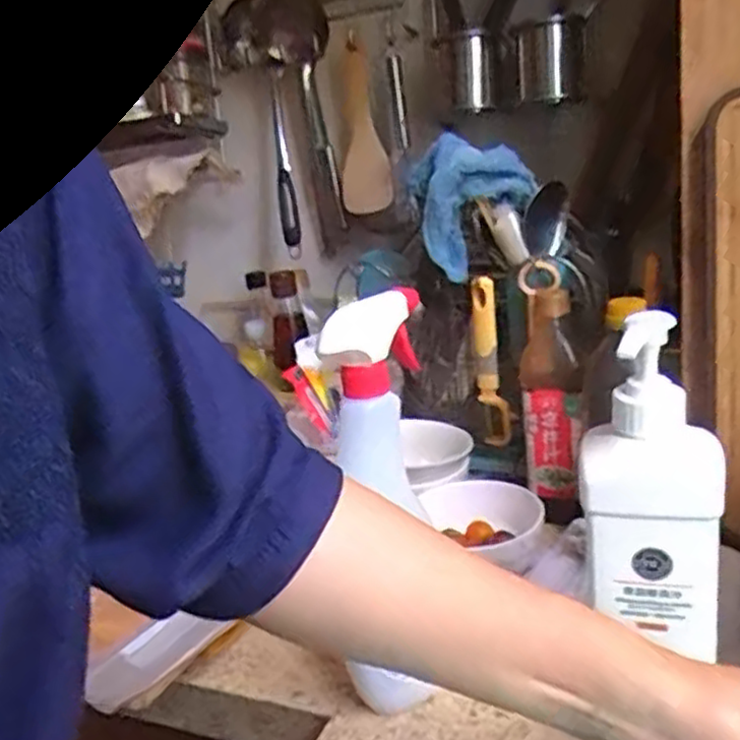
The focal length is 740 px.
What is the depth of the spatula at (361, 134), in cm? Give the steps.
Endpoints: (354, 34), (357, 216)
Physical size ≈ 24.0 cm
Size in pixels = √((357 - 354)² + (216 - 34)²) = 182 px
Distance from the camera = focal length × physical size / size in pixels = 740 × 24.0 / 182 = 97.6 cm
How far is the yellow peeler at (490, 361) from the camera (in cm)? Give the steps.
Endpoints: (477, 276), (499, 446)
Physical size ≈ 19.1 cm
Size in pixels = √((499 - 477)² + (446 - 276)²) = 171 px
Distance from the camera = focal length × physical size / size in pixels = 740 × 19.1 / 171 = 82.7 cm
